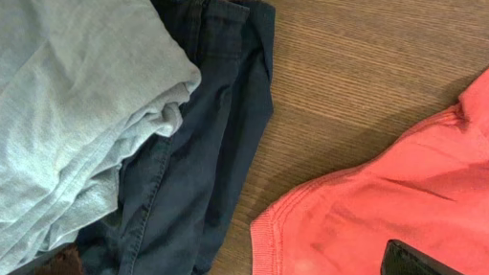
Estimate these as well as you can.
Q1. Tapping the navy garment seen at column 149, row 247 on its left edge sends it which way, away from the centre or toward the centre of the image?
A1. Toward the centre

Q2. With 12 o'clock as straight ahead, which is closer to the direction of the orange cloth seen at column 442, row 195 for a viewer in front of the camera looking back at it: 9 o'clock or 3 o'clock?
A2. 9 o'clock

